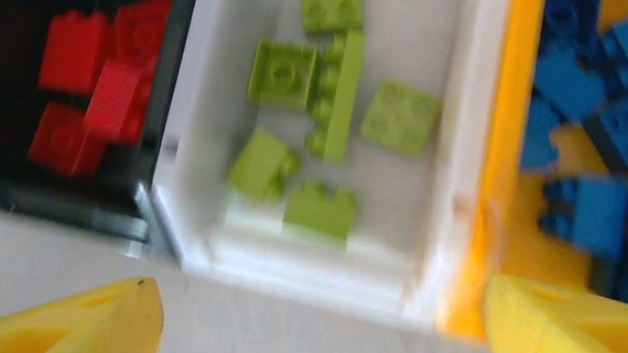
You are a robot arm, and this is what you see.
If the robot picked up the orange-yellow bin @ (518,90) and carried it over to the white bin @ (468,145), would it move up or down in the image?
down
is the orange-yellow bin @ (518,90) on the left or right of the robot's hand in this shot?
right
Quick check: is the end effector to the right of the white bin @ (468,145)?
no
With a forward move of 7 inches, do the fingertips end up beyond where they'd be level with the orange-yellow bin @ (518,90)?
yes
